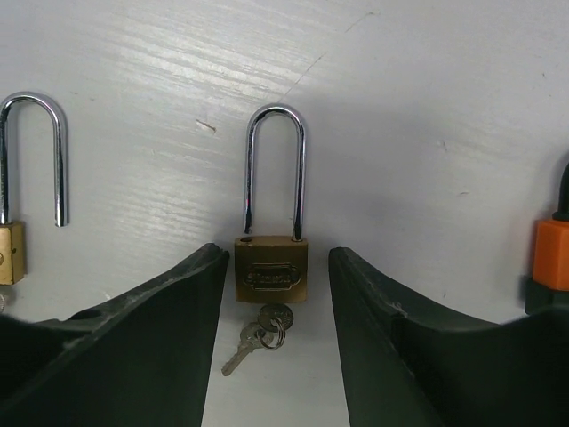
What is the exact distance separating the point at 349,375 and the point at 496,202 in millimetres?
96

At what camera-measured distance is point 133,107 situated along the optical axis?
0.452 ft

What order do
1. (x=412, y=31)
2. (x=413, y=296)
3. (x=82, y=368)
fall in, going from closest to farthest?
(x=82, y=368), (x=413, y=296), (x=412, y=31)

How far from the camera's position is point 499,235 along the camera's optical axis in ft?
0.50

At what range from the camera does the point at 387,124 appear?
14.1 centimetres

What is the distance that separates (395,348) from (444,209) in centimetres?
9.4

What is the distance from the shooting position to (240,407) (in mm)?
171

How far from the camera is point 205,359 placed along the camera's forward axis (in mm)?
125

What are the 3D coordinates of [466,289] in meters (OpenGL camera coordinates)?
(0.084, -0.036, -0.158)

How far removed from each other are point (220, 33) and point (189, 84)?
0.02 meters

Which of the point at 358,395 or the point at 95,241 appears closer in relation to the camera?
the point at 358,395

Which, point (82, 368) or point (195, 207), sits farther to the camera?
point (195, 207)

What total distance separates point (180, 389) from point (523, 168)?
0.506 ft

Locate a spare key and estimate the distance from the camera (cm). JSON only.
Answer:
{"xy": [240, 350], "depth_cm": 16.3}

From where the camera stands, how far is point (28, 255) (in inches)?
5.96

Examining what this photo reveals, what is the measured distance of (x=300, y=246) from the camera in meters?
0.14

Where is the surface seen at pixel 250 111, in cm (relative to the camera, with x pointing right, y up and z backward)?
(-1.3, 3.9, -13.9)

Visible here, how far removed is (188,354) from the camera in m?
0.10
